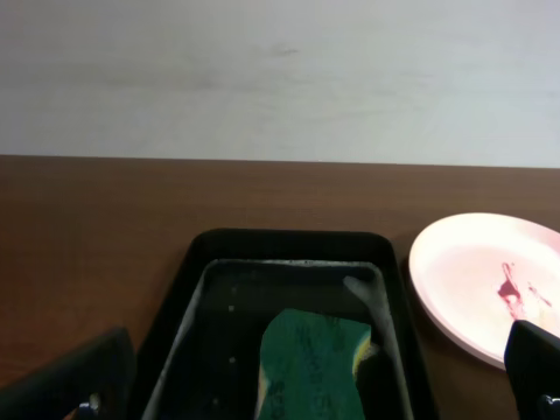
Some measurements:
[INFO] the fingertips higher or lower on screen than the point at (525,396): higher
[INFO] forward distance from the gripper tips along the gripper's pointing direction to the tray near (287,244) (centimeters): 25.5
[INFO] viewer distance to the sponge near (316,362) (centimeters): 26.1
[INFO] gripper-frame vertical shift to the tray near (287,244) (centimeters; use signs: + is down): 12.5
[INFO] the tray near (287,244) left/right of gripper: left
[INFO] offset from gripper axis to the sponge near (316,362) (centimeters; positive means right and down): [-0.4, 13.6]
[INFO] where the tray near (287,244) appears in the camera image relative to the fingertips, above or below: above
